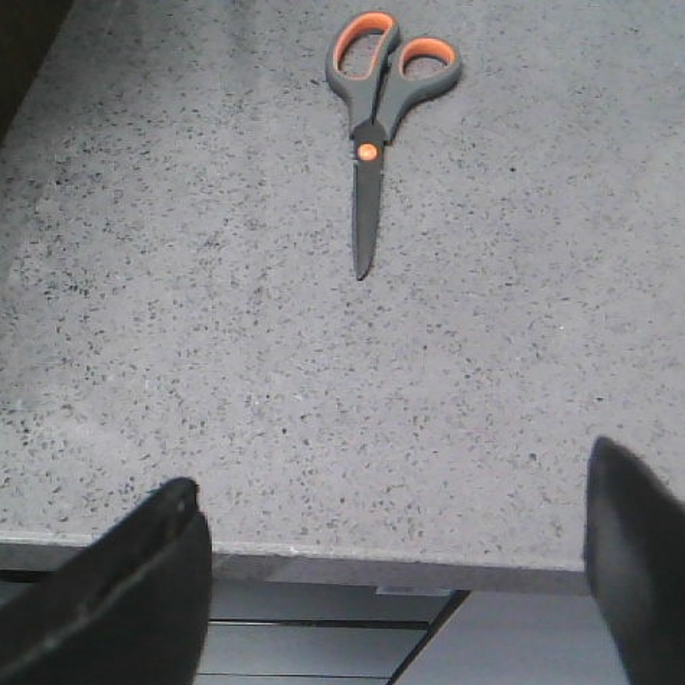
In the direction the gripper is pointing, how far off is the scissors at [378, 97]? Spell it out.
three hundred twenty-six millimetres
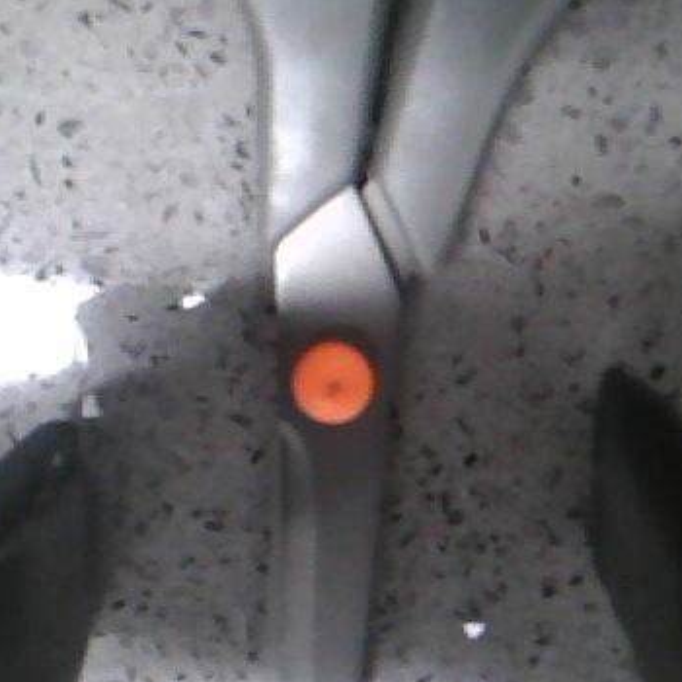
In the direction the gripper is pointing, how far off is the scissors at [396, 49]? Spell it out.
seventeen millimetres
